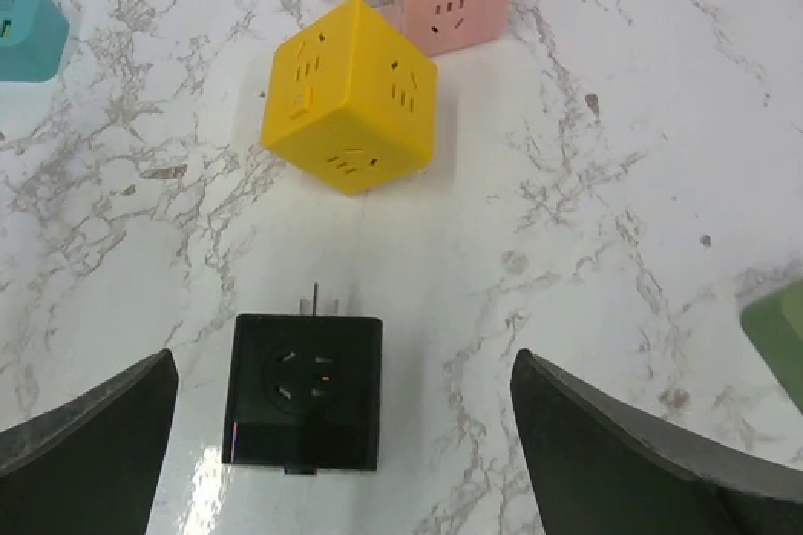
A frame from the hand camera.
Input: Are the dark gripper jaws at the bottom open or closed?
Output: Open, spread wide apart
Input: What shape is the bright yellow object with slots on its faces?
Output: Cube
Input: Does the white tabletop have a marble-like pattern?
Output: Yes, it has grey-brown veins running across it.
Input: Determine whether the black plug cube at 304,391 is narrower than 13 cm. Write 1 for yes and 0 for no.
Output: 1
